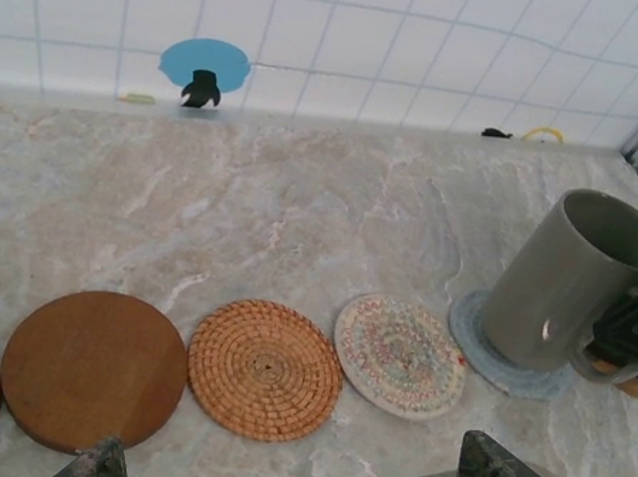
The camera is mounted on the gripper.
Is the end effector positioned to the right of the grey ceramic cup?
no
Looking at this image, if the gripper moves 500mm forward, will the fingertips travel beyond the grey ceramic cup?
yes
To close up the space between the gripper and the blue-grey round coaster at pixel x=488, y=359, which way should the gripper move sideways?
right
